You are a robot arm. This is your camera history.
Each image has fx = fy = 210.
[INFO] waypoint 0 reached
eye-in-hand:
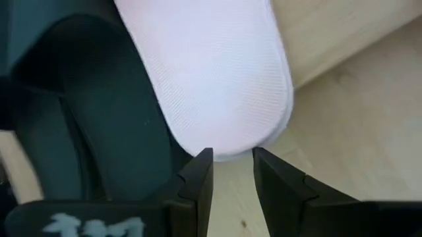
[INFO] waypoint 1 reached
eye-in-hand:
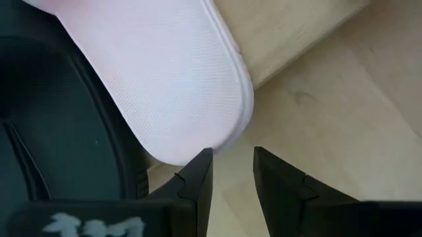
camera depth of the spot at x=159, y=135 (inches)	5.1
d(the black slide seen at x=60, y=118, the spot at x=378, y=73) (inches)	8.7
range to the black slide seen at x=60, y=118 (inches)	6.0
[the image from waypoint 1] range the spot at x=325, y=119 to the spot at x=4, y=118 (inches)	9.5
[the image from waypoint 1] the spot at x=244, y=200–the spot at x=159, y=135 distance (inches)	3.7
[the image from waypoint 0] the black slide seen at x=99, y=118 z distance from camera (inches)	6.6
